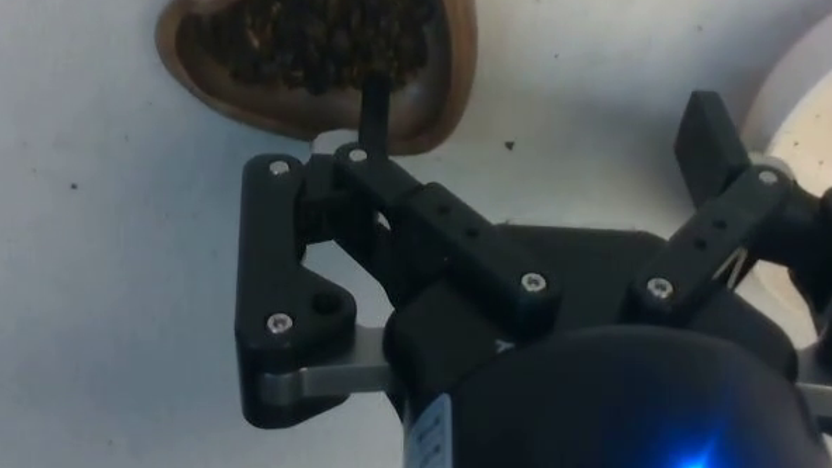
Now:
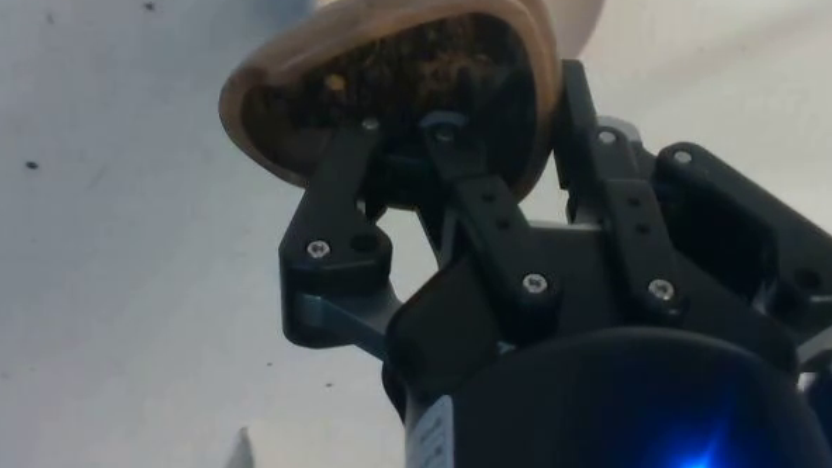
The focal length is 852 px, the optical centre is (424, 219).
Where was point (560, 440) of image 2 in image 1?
on the gripper
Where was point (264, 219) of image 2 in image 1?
hidden
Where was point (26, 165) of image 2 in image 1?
hidden
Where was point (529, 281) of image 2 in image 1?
moved
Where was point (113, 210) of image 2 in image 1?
hidden
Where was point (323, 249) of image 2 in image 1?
moved
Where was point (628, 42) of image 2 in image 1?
out of view
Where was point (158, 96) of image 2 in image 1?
hidden
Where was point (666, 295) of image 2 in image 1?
moved
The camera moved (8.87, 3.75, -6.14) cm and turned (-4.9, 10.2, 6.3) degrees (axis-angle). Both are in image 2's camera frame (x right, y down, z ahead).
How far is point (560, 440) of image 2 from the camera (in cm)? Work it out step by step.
In image 1: it moves with the camera, so can't triangulate
Estimated depth ≈ 10.7 cm
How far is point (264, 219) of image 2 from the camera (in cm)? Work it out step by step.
In image 1: hidden, so can't triangulate
Estimated depth ≈ 44.9 cm
